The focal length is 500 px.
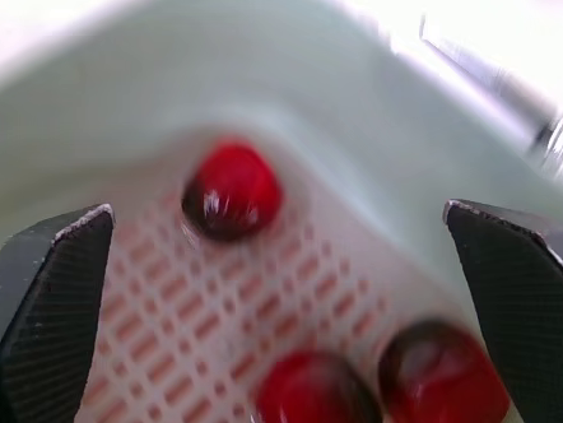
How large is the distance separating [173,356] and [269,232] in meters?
0.049

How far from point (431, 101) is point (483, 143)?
0.015 m

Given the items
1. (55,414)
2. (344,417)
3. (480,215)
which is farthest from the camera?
(344,417)

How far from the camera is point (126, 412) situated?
0.143m

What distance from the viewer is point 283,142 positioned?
0.175 metres

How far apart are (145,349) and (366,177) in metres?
0.084

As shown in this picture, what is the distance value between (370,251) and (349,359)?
34 mm

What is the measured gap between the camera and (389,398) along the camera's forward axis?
142mm

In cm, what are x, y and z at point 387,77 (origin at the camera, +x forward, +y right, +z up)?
(12.5, 2.6, 3.3)

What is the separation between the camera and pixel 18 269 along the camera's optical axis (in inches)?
2.53

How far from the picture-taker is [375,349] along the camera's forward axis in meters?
0.157

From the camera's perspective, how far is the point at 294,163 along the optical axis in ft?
0.567

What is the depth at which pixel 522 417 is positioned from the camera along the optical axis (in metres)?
0.080

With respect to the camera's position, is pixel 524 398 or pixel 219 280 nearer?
pixel 524 398

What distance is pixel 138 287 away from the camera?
15.6 centimetres

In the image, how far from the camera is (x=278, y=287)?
0.528 feet

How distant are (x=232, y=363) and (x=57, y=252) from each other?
0.303 ft

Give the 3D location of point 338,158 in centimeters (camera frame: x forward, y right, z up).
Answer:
(16.2, 1.8, 1.7)

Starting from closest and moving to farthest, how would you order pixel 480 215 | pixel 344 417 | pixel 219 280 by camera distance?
pixel 480 215
pixel 344 417
pixel 219 280

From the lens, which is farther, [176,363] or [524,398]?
[176,363]

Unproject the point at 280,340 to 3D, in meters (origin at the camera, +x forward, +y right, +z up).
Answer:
(0.155, -0.001, -0.039)

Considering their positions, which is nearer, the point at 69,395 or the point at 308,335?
the point at 69,395
